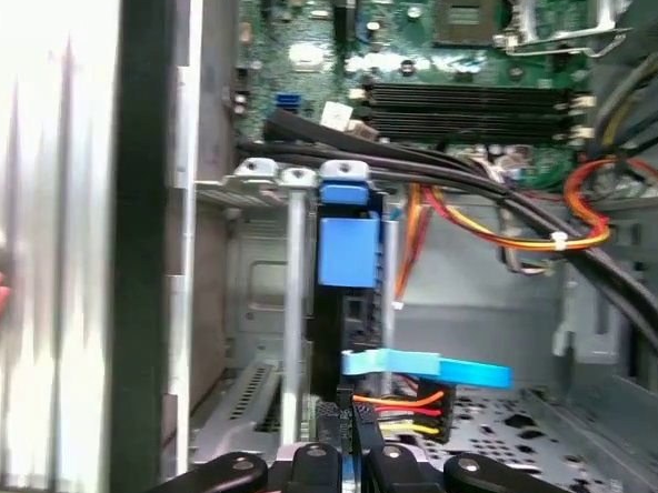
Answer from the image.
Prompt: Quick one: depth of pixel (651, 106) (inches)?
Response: Roughly 12.1 inches.

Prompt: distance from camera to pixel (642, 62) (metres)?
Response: Roughly 0.303 metres.

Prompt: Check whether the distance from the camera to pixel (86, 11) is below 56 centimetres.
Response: Yes.

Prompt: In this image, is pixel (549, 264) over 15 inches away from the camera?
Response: No.

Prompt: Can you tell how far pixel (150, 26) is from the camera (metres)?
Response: Roughly 0.151 metres.

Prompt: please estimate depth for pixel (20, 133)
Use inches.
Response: Roughly 13.0 inches.

